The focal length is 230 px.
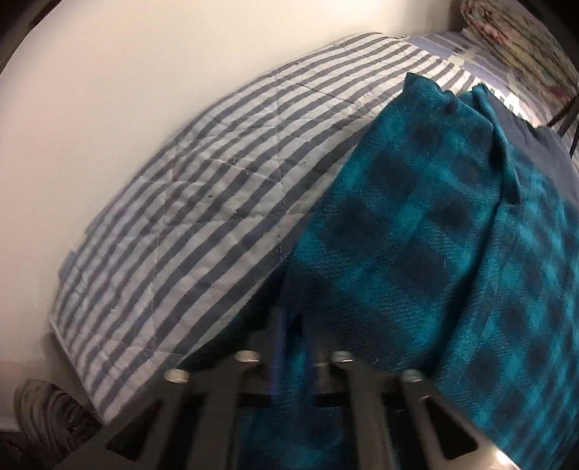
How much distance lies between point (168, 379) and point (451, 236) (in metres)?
0.178

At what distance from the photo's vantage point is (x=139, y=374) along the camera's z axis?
0.370ft

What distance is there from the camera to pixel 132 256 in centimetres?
14.7

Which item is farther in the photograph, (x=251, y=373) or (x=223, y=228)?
(x=223, y=228)

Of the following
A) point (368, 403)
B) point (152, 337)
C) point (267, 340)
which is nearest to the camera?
point (368, 403)

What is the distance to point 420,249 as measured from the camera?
13.0 cm

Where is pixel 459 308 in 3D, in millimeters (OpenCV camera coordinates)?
(115, 48, 116)

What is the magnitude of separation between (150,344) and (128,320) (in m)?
0.028

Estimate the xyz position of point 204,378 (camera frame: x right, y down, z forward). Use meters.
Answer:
(-0.029, 0.049, 0.062)

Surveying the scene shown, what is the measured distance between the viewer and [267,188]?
157mm

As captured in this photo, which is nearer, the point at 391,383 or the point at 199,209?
the point at 391,383

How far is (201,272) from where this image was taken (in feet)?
0.456

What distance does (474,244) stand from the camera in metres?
0.127

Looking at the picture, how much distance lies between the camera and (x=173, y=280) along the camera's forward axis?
0.454ft

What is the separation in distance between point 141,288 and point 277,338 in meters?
0.115

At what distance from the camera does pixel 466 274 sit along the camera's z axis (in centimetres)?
12.1

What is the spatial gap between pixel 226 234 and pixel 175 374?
9.8 centimetres

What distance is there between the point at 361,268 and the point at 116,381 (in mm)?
200

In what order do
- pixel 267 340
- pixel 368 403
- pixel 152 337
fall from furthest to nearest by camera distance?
pixel 152 337 > pixel 267 340 > pixel 368 403

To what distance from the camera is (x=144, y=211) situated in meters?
0.161

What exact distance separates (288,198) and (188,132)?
0.128 metres

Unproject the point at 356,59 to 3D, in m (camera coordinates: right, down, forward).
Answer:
(0.091, -0.237, 0.228)

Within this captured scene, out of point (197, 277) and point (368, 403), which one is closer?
point (368, 403)
